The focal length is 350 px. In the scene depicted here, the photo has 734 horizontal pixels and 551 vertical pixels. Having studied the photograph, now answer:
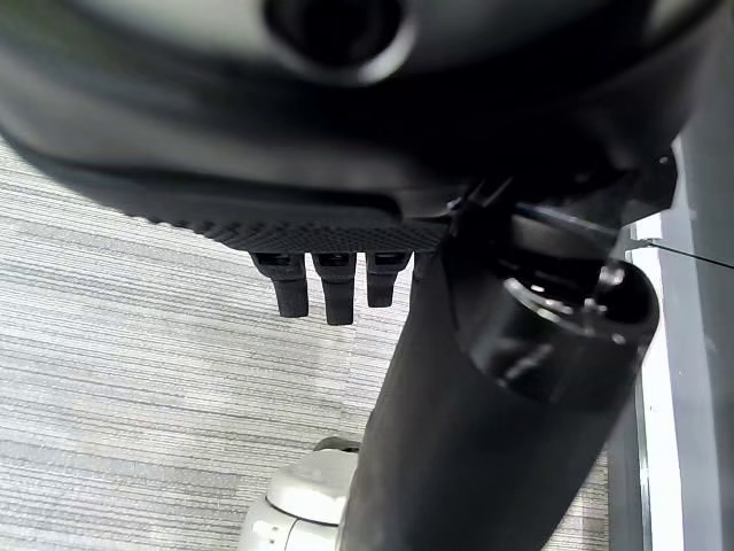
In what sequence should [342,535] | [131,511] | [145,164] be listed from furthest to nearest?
[131,511] > [342,535] > [145,164]

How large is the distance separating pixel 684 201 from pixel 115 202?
2.593 ft

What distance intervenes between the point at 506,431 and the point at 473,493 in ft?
0.059

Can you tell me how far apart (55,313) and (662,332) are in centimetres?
94.7

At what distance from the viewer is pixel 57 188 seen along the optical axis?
0.581 m

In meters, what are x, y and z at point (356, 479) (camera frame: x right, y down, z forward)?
(-0.009, 0.060, 0.109)

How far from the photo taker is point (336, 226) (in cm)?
7.5

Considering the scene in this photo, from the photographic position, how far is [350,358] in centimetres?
61.4

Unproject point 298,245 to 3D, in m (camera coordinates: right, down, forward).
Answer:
(-0.021, -0.011, 0.087)

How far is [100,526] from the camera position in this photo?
1.639 feet

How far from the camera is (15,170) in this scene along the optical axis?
22.57 inches

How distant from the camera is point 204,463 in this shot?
541 mm

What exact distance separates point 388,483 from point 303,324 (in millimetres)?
542

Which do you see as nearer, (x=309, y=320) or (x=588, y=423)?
(x=588, y=423)

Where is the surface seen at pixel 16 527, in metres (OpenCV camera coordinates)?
(-0.526, 0.342, 0.478)

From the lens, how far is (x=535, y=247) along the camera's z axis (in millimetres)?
60

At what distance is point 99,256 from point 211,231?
0.657m

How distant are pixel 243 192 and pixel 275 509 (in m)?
0.233

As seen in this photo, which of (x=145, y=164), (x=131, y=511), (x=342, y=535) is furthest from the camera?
(x=131, y=511)

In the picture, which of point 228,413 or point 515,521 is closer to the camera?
point 515,521

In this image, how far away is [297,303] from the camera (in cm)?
16.3

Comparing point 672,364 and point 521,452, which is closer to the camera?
point 521,452

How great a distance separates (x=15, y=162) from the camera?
576mm
